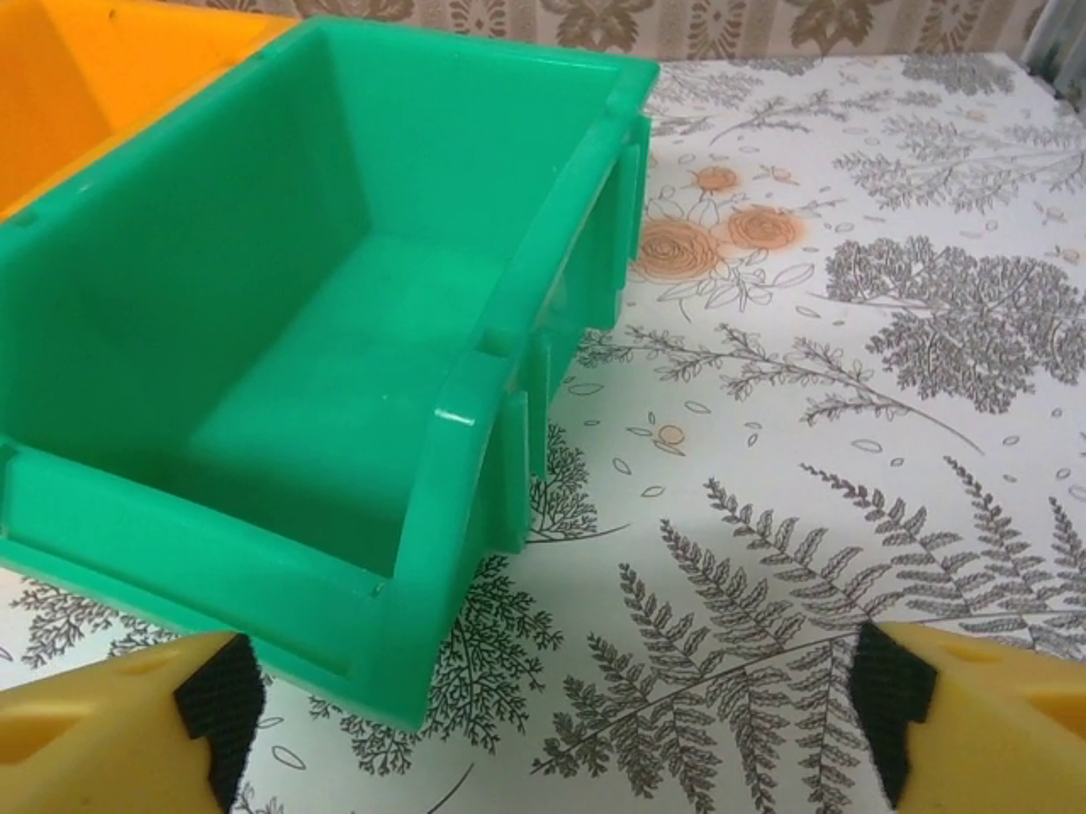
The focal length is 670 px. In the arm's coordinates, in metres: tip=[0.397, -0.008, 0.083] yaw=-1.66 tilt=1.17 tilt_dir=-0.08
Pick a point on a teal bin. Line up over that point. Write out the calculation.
Teal bin: at (296, 317)
Going straight down, the gripper lands at: (563, 777)
Error right in the picture ≈ -0.091 m
Error up in the picture ≈ 0.145 m
Picture right, in the arm's axes = (cos(yaw), sin(yaw)) = (cos(-1.66), sin(-1.66)) = (-0.089, -0.996)
Picture up, in the arm's axes = (-sin(yaw), cos(yaw)) = (0.996, -0.089)
Move = error right × picture right + error up × picture up = -0.091 × (-0.089, -0.996) + 0.145 × (0.996, -0.089) = (0.153, 0.078) m
Target = tip + move = (0.397, -0.008) + (0.153, 0.078) = (0.550, 0.070) m
Length of the move = √(0.153² + 0.078²) = 0.172 m
Lined up to begin with (within 0.02 m)? 0.172 ≥ 0.02, so no
